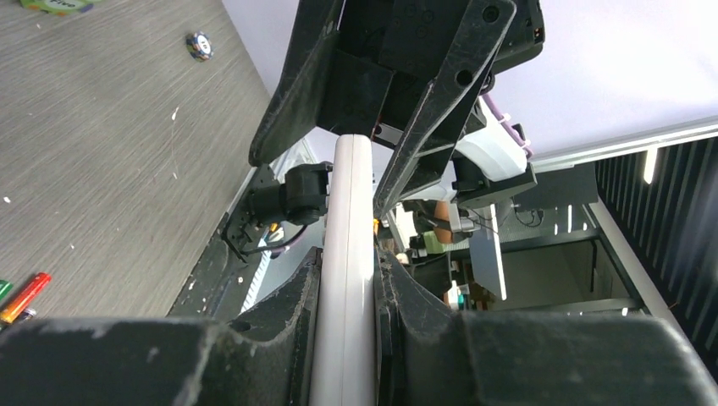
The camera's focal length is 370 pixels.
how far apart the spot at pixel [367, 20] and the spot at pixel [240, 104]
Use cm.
Roughly 50.8 centimetres in a straight line.

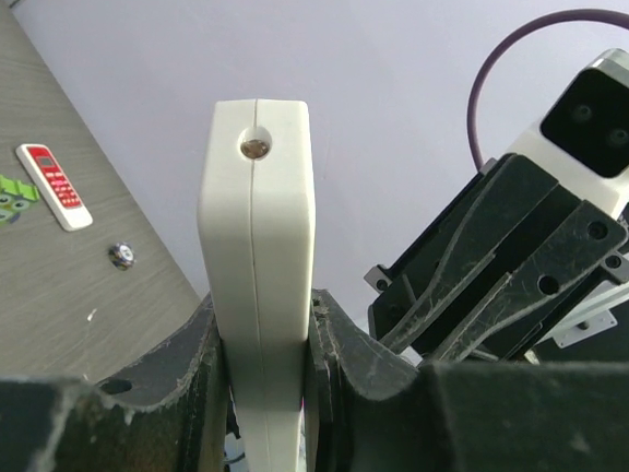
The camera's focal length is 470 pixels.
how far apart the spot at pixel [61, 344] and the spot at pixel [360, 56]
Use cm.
Roughly 63.1 centimetres in a straight line.

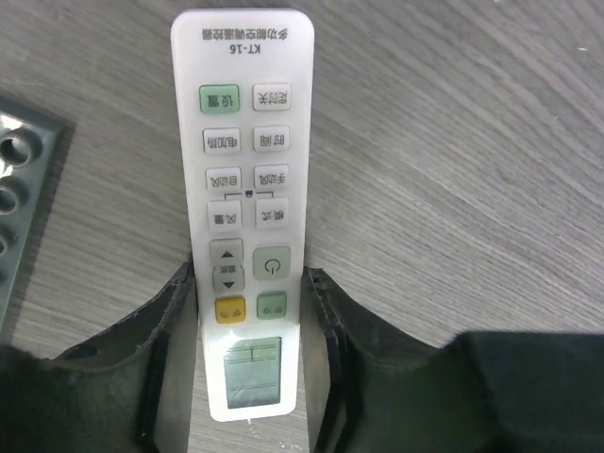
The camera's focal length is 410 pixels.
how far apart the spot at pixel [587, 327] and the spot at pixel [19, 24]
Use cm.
Roughly 26.0 centimetres in a straight line.

